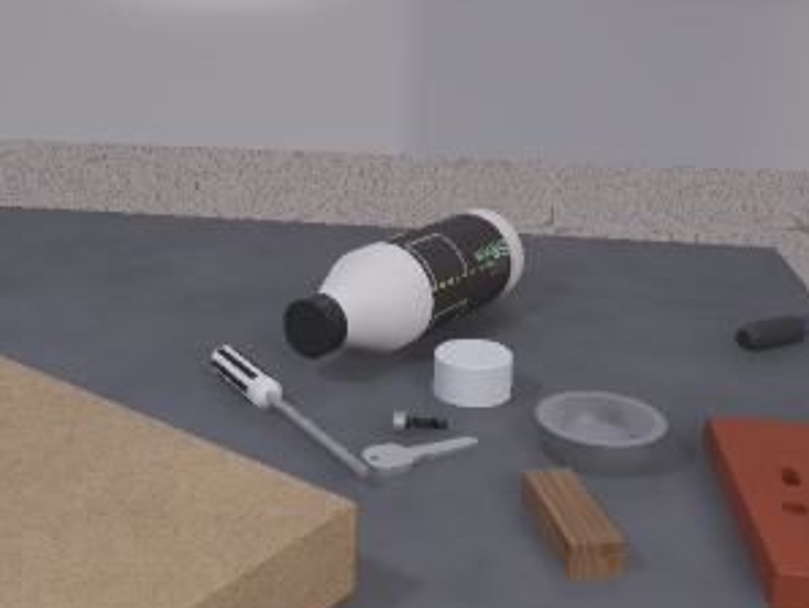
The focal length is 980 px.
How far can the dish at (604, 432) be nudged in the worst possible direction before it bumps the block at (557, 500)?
About 0.7 in.
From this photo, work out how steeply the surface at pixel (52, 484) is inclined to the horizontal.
About 0 degrees.
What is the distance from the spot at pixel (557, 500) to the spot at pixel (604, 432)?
About 3.2 in.
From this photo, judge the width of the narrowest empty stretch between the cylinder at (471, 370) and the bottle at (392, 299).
About 1.0 in.
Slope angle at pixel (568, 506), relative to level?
About 1 degree.
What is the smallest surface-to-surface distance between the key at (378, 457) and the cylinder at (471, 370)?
About 1.4 in.
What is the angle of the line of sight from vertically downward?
About 71 degrees.
